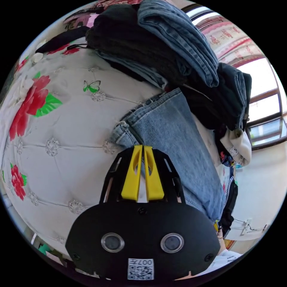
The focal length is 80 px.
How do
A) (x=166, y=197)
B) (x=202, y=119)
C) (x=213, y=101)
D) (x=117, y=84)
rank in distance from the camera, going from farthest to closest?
(x=202, y=119)
(x=213, y=101)
(x=117, y=84)
(x=166, y=197)

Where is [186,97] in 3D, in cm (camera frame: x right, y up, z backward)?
(16.1, 18.4, -26.9)

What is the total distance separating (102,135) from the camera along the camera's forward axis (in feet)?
0.509

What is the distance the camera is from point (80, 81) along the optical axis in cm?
13.9

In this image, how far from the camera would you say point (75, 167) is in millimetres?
121

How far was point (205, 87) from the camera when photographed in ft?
0.721

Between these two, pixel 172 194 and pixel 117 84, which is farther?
pixel 117 84

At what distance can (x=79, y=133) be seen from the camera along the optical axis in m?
0.133

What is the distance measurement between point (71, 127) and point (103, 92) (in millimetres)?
110

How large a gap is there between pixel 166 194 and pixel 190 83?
38.1 centimetres

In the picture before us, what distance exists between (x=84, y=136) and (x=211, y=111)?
45.9 cm

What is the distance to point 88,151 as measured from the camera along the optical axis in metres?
0.137

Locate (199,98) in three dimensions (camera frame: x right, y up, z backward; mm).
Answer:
(220, 189, -265)

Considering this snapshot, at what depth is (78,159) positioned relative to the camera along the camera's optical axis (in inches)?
4.95

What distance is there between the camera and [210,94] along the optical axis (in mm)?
241

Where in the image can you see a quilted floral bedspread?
[59, 134]

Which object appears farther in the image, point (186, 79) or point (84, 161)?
point (186, 79)

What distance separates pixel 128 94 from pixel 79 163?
20.0 cm
